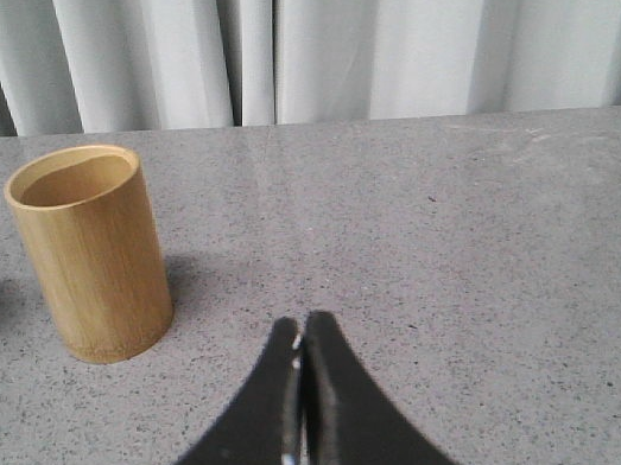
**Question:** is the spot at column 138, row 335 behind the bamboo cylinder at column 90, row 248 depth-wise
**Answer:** Yes

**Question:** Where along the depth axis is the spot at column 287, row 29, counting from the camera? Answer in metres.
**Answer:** 0.650

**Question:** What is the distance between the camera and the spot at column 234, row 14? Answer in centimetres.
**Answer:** 65.9

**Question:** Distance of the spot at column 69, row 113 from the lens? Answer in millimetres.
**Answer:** 746

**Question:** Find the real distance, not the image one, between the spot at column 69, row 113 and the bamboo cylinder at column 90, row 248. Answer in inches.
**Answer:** 18.3

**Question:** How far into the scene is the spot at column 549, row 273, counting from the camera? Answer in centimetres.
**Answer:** 46.4

